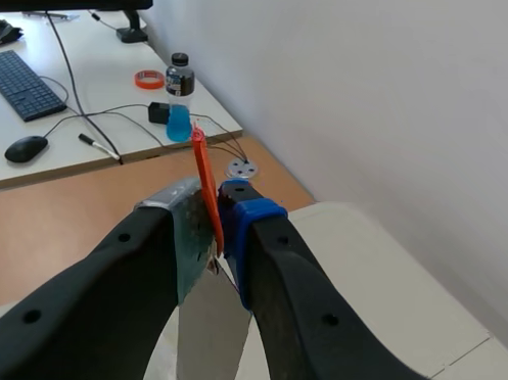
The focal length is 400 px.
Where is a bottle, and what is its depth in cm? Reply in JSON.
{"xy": [181, 81], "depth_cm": 92.9}
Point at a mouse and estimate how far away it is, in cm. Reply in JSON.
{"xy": [25, 149], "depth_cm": 90.7}
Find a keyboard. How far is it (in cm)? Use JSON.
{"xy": [21, 88], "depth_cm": 111.0}
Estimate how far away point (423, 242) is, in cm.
70.7
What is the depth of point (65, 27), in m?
1.486
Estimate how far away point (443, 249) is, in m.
0.676
